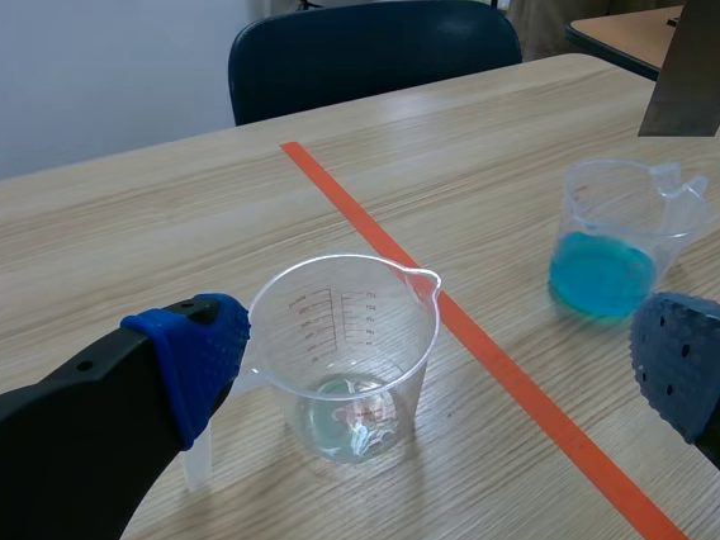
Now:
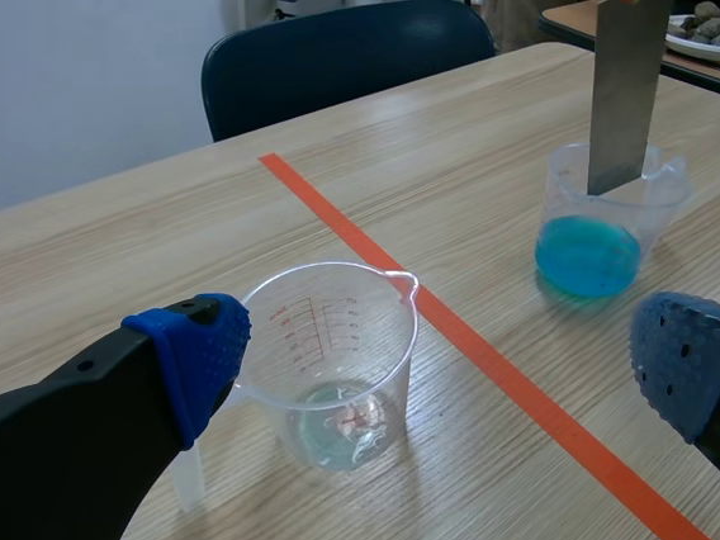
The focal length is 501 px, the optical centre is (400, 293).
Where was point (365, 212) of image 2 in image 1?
[384, 207]
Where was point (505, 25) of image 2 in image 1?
[529, 33]
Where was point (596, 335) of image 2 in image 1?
[607, 348]
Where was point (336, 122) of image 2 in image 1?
[359, 116]
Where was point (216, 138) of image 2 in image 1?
[238, 122]
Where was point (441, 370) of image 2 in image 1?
[452, 371]
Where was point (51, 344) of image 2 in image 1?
[64, 314]
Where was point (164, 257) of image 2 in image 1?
[181, 237]
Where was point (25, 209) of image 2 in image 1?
[45, 178]
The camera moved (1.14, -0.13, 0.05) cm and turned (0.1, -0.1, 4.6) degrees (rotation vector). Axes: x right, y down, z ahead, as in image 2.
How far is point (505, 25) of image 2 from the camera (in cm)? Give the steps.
Same point in image 1: (529, 33)
Lens distortion: small
Corrected for the turn = (529, 33) rotated by (-0.1, 0.1, -4.6) degrees = (509, 24)
Shift in x = 509 - 505 = 4 px, too small to triangulate
Estimated depth ~ 119.3 cm
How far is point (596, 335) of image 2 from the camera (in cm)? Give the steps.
Same point in image 1: (607, 348)
Lens distortion: small
Corrected for the turn = (607, 348) rotated by (-0.1, 0.1, -4.6) degrees = (612, 332)
Shift in x = 612 - 596 = 16 px
Pixels from centre = 612 - 400 = 212 px
Depth = (focal length * move right - pixels from centre * move ahead) / shift = (501 * 1.14 - 212 * 0.05) / 16 = (571.14 - 10.6) / 16 = 560.54 / 16 = 35.0 cm
